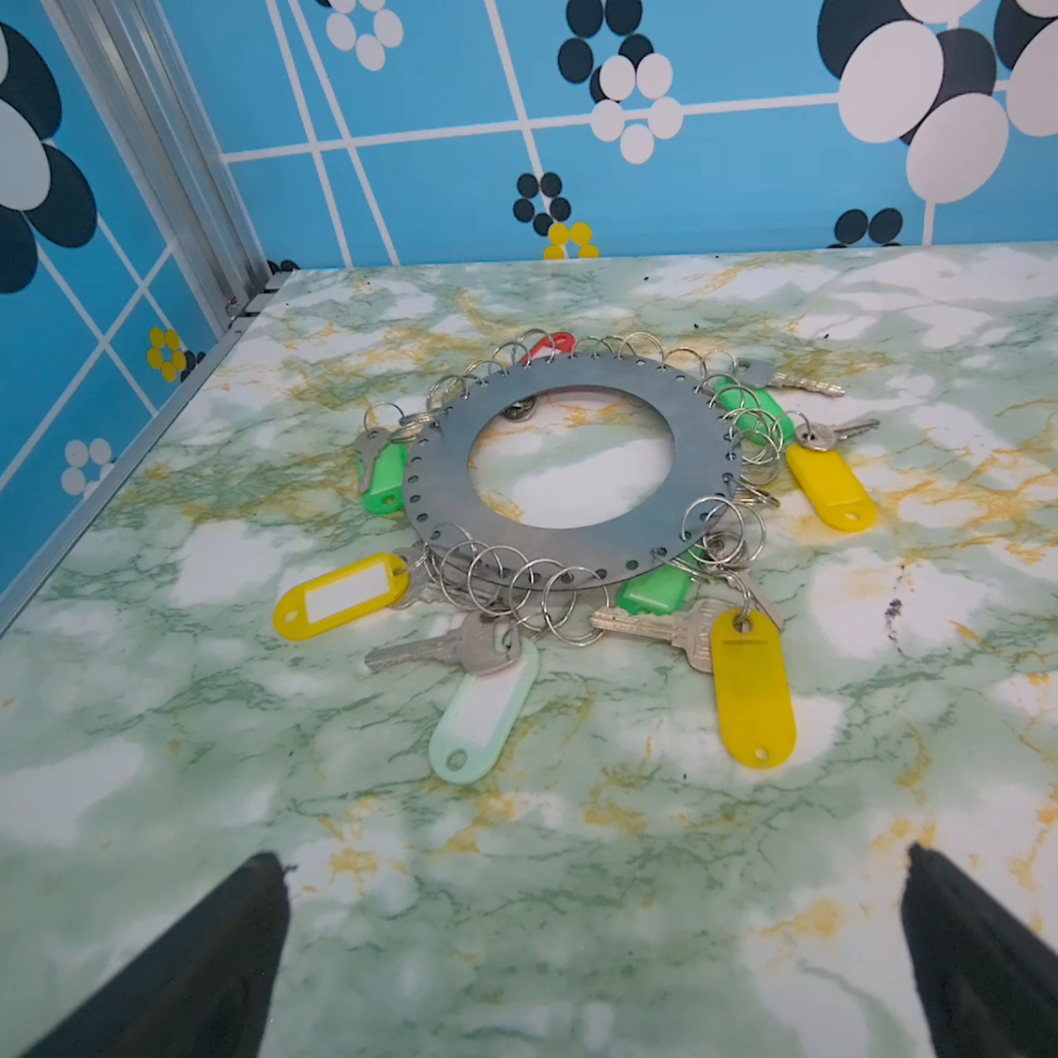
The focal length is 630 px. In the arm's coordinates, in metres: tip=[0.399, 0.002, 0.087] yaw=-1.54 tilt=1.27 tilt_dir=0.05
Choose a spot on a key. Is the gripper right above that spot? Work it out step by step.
Key: at (685, 627)
Where the gripper would land: (606, 1003)
Error right in the image ≈ 0.030 m
Error up in the image ≈ 0.097 m
Image right, in the arm's axes = (cos(yaw), sin(yaw)) = (cos(-1.54), sin(-1.54)) = (0.031, -1.000)
Image up, in the arm's axes = (-sin(yaw), cos(yaw)) = (1.000, 0.031)
Move = error right × image right + error up × image up = 0.030 × (0.031, -1.000) + 0.097 × (1.000, 0.031) = (0.098, -0.027) m
New position = tip + move = (0.399, 0.002) + (0.098, -0.027) = (0.497, -0.025) m
Distance to move = √(0.098² + (-0.027)²) = 0.102 m
Lined up (within 0.02 m)? 0.102 ≥ 0.02, so no
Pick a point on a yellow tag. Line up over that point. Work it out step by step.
Yellow tag: at (753, 697)
Where the gripper would land: (606, 1003)
Error right in the image ≈ 0.047 m
Error up in the image ≈ 0.071 m
Image right, in the arm's axes = (cos(yaw), sin(yaw)) = (cos(-1.54), sin(-1.54)) = (0.031, -1.000)
Image up, in the arm's axes = (-sin(yaw), cos(yaw)) = (1.000, 0.031)
Move = error right × image right + error up × image up = 0.047 × (0.031, -1.000) + 0.071 × (1.000, 0.031) = (0.072, -0.045) m
New position = tip + move = (0.399, 0.002) + (0.072, -0.045) = (0.471, -0.043) m
Distance to move = √(0.072² + (-0.045)²) = 0.085 m
Lined up already (within 0.02 m)? 0.085 ≥ 0.02, so no
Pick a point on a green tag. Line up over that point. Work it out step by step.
Green tag: at (391, 462)
Where the gripper would land: (606, 1003)
Error right in the image ≈ -0.089 m
Error up in the image ≈ 0.186 m
Image right, in the arm's axes = (cos(yaw), sin(yaw)) = (cos(-1.54), sin(-1.54)) = (0.031, -1.000)
Image up, in the arm's axes = (-sin(yaw), cos(yaw)) = (1.000, 0.031)
Move = error right × image right + error up × image up = -0.089 × (0.031, -1.000) + 0.186 × (1.000, 0.031) = (0.183, 0.095) m
New position = tip + move = (0.399, 0.002) + (0.183, 0.095) = (0.582, 0.097) m
Distance to move = √(0.183² + 0.095²) = 0.206 m
Lined up already (within 0.02 m)? 0.206 ≥ 0.02, so no
